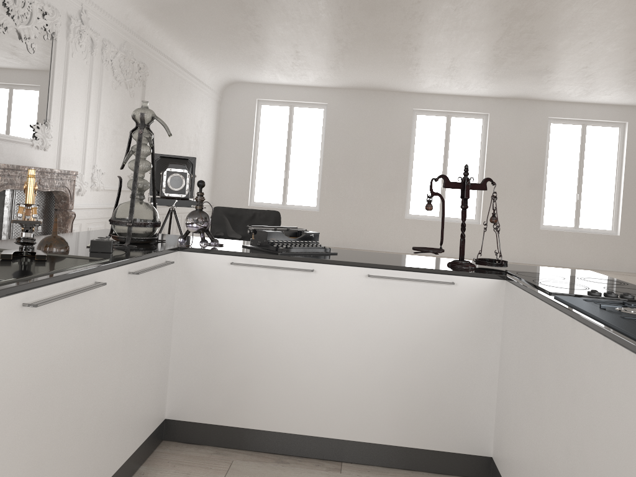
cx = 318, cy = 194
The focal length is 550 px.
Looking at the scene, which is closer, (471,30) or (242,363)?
(242,363)

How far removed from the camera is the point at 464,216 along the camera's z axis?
2.59m

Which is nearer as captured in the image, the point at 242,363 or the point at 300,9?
the point at 242,363

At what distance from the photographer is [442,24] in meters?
8.02

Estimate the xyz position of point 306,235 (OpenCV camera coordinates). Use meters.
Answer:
(-0.06, 0.21, 2.76)

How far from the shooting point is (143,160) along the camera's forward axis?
8.23 ft

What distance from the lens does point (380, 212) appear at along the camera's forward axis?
13.1 meters

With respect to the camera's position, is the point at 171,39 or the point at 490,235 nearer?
the point at 171,39

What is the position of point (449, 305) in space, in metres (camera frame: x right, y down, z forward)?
(0.57, 0.48, 2.39)

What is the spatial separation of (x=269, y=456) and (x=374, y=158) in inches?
434

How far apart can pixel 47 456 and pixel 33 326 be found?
0.41m

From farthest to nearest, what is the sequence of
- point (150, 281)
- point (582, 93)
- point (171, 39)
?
point (582, 93) > point (171, 39) > point (150, 281)

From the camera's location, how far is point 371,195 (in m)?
13.1

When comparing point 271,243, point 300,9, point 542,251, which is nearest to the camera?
point 271,243

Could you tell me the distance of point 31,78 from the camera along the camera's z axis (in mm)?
6048

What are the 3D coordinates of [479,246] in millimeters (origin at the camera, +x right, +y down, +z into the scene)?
(3789, 1215, 12909)

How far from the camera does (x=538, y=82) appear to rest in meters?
11.1

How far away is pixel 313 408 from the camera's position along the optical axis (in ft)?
7.99

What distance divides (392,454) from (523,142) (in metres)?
11.6

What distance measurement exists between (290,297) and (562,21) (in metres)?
6.75

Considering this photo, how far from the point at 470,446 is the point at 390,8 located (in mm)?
6311

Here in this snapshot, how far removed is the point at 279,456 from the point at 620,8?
6907mm

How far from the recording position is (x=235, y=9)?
804cm
